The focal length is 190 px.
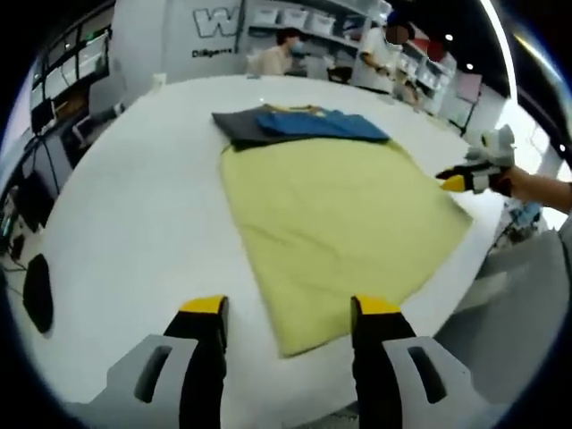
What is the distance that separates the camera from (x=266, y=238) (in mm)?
166

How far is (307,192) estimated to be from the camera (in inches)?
8.37

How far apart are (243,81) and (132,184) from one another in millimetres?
710

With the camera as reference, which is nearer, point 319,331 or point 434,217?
point 319,331

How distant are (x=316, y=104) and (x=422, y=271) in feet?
1.689

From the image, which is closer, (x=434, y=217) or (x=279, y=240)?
(x=279, y=240)

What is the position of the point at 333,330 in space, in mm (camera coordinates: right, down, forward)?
(32, 85, 120)

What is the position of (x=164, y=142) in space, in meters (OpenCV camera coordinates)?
(-0.212, -0.122, 0.255)

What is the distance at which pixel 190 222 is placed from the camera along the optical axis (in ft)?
0.537

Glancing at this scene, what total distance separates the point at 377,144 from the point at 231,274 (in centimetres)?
37.0

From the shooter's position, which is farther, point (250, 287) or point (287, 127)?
point (287, 127)

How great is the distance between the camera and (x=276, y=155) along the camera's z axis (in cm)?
25.4

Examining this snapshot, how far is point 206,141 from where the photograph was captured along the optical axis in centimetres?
26.4

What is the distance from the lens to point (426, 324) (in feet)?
0.400

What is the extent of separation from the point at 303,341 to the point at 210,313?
0.228 ft

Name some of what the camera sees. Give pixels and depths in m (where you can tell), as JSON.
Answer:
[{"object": "folded blue garment", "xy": [326, 125], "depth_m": 0.343}, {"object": "yellow-green template cloth", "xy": [331, 223], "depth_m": 0.187}, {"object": "white table", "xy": [143, 206], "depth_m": 0.166}, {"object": "grey mesh chair", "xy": [527, 295]}]

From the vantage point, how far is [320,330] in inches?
4.68

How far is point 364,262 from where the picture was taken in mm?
162
